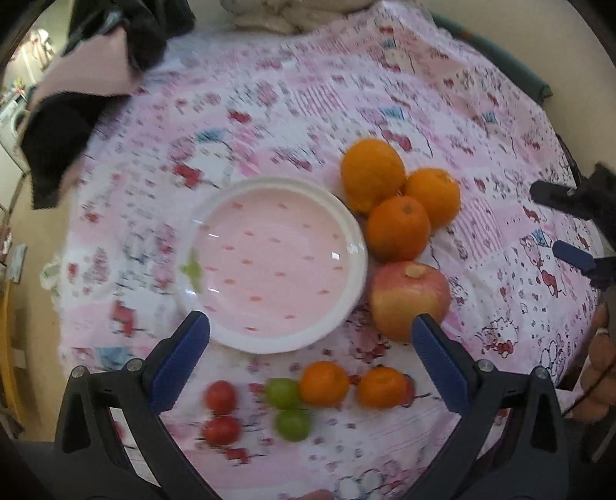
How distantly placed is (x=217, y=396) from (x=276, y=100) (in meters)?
0.47

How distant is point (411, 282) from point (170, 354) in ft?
0.59

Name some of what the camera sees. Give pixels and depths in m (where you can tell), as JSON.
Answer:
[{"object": "dark clothing", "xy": [57, 127]}, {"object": "soft printed bedsheet", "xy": [308, 96], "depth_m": 0.397}, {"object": "empty plate", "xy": [348, 215], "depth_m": 0.261}]

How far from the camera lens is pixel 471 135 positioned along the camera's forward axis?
15.42 inches

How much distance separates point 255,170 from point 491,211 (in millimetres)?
364

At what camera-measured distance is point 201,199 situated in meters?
0.28

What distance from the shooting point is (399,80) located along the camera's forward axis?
1.507 feet

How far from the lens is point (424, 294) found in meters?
0.18

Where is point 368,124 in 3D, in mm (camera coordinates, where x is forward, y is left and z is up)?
(356, -100, 206)

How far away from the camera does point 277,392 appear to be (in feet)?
0.58

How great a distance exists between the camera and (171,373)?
68 millimetres

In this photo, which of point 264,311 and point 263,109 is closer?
point 264,311

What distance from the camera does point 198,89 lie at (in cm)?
37.8

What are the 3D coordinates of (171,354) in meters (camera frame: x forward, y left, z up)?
(0.072, 0.052, -0.041)

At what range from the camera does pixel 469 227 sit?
28.2cm

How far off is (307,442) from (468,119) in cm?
68.5

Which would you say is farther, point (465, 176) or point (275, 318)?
point (465, 176)
